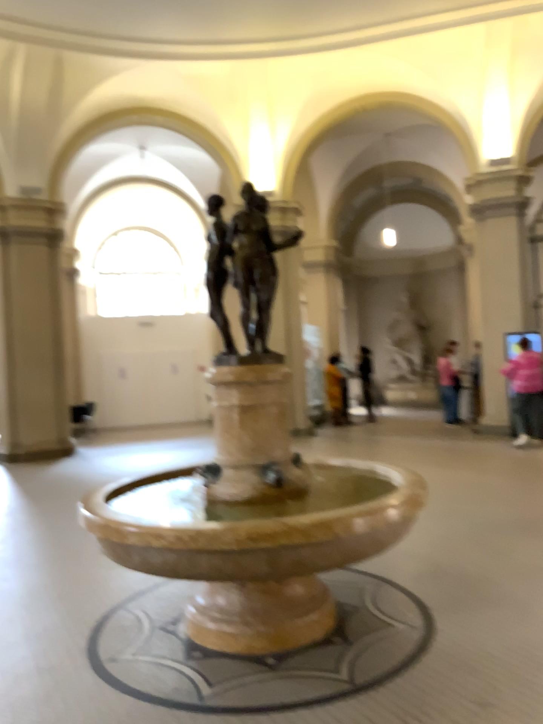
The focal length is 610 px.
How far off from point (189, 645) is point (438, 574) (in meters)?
1.77

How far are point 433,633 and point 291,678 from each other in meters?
0.84

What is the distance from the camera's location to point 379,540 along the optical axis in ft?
9.33

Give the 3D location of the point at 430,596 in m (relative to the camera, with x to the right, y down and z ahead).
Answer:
(0.97, 1.45, 3.75)

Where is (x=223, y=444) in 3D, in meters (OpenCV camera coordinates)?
(-0.28, 0.48, 3.48)

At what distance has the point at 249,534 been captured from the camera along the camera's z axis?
2666mm

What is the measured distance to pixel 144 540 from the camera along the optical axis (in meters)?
2.79

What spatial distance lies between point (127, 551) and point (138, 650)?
73 centimetres

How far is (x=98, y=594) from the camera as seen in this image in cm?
410

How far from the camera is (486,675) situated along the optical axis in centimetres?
282

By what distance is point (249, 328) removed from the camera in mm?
3576

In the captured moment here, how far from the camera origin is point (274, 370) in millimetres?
3447

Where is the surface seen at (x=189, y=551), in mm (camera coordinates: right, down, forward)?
(-368, 849, 2709)

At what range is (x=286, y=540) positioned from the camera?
2.69 m

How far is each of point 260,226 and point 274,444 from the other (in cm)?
124

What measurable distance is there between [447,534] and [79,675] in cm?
297

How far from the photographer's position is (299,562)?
2.72 meters
